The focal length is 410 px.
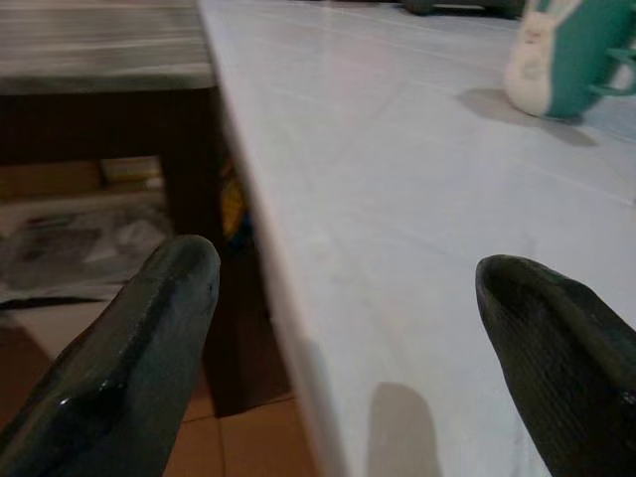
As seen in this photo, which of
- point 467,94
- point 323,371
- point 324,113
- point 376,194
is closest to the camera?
point 323,371

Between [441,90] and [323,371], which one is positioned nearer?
[323,371]

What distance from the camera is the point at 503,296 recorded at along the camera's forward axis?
0.295 feet

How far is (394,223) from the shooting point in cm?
20.4

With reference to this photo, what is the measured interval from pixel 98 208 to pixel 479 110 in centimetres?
84.6

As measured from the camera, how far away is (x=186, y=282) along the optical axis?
0.262 ft

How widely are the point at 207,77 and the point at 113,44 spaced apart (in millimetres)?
125

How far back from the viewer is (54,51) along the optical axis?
377mm

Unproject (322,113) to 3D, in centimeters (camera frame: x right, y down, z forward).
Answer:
(0.1, -9.1, 30.4)

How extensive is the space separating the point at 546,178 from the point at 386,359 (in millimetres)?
177

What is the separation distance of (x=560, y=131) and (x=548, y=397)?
29.2cm

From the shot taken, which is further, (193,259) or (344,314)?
(344,314)

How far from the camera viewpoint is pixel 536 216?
0.216 metres

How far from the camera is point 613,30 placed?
267 mm

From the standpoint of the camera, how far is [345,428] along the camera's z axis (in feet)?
0.421

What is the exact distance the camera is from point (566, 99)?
0.303 m

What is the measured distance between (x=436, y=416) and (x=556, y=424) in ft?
0.196

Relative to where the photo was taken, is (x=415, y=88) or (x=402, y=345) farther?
(x=415, y=88)

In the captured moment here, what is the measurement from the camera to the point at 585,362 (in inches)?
2.53

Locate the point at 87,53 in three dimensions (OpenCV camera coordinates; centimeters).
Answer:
(-21.8, -17.2, 38.1)

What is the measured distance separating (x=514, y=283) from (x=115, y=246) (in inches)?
34.40

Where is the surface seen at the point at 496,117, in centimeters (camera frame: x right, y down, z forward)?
(13.7, -9.3, 31.8)

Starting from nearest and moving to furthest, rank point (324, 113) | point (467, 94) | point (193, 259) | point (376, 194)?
point (193, 259), point (376, 194), point (324, 113), point (467, 94)
